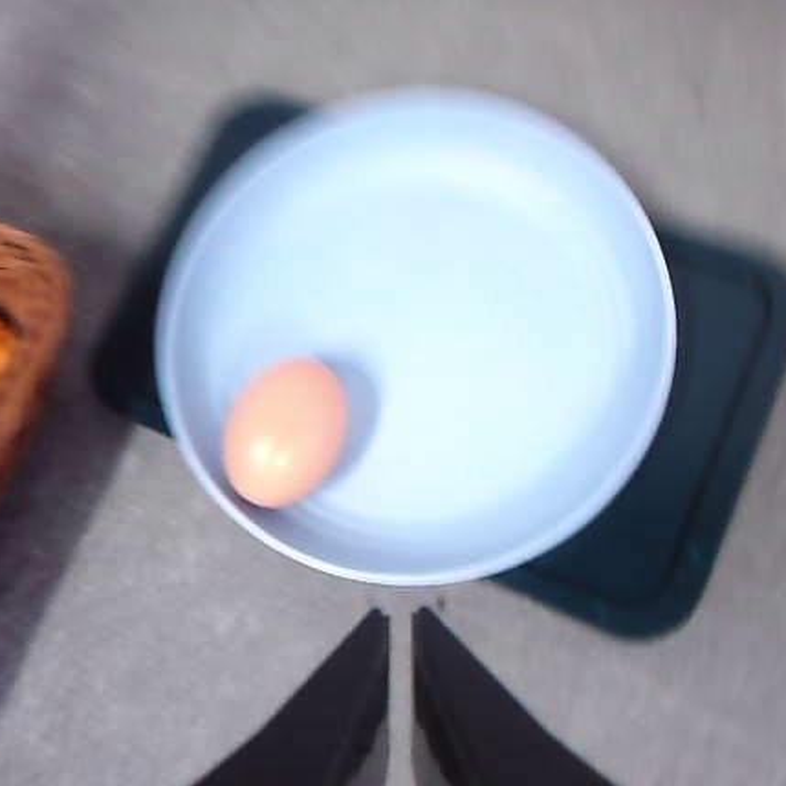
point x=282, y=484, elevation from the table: 1.5 in
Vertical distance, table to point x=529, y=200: 0.7 in
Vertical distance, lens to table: 12.9 in
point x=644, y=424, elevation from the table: 1.2 in
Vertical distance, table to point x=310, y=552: 1.3 in
